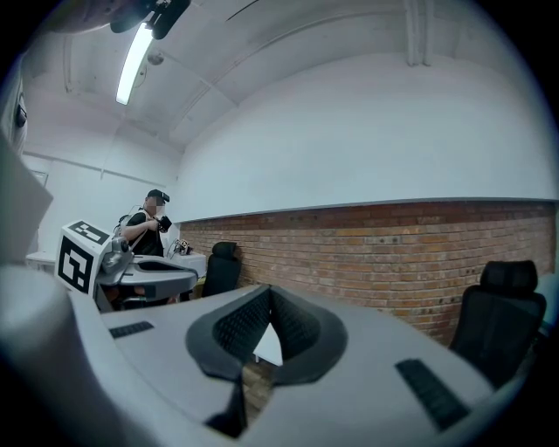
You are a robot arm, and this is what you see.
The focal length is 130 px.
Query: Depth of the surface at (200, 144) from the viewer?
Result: 190.9 centimetres or so.
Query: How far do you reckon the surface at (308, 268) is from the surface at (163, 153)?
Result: About 329.5 centimetres, straight-line.
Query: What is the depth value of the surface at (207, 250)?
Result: Maybe 160.5 centimetres.
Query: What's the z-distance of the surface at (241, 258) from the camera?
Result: 127.6 centimetres.
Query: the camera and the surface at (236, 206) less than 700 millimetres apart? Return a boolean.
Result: false
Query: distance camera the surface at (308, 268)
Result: About 93.2 centimetres.
